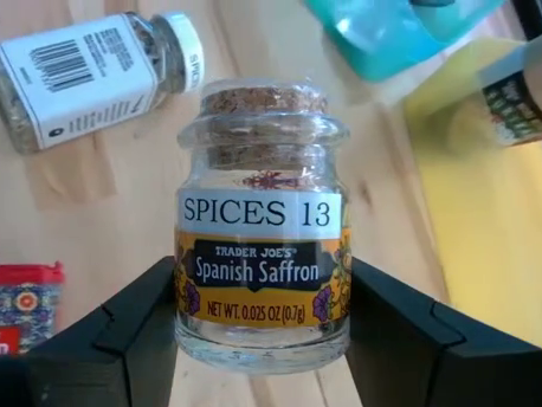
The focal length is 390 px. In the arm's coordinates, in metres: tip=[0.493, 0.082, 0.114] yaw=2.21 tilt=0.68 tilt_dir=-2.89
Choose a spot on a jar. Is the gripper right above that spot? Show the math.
Jar: at (264, 260)
Going straight down, the gripper lands at: (264, 276)
Gap right in the image ≈ -0.014 m
Gap up in the image ≈ 0.000 m
Image right, in the arm's axes = (cos(yaw), sin(yaw)) = (cos(2.21), sin(2.21)) = (-0.597, 0.803)
Image up, in the arm's axes = (-sin(yaw), cos(yaw)) = (-0.803, -0.597)
Move = gap right · image right + gap up · image up = -0.014 · (-0.597, 0.803) + 0.000 · (-0.803, -0.597) = (0.008, -0.011) m
New position = tip + move = (0.493, 0.082) + (0.008, -0.011) = (0.501, 0.071) m
Length of the move = √(0.008² + (-0.011)²) = 0.014 m
Lined up (within 0.02 m)? 0.014 < 0.02, so yes
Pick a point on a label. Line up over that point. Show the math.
Label: at (79, 66)
Going straight down, the gripper lands at: (264, 276)
Gap right in the image ≈ -0.064 m
Gap up in the image ≈ 0.104 m
Image right, in the arm's axes = (cos(yaw), sin(yaw)) = (cos(2.21), sin(2.21)) = (-0.597, 0.803)
Image up, in the arm's axes = (-sin(yaw), cos(yaw)) = (-0.803, -0.597)
Move = gap right · image right + gap up · image up = -0.064 · (-0.597, 0.803) + 0.104 · (-0.803, -0.597) = (-0.045, -0.113) m
New position = tip + move = (0.493, 0.082) + (-0.045, -0.113) = (0.448, -0.031) m
Length of the move = √((-0.045)² + (-0.113)²) = 0.122 m
Lined up already (within 0.02 m)? 0.122 ≥ 0.02, so no
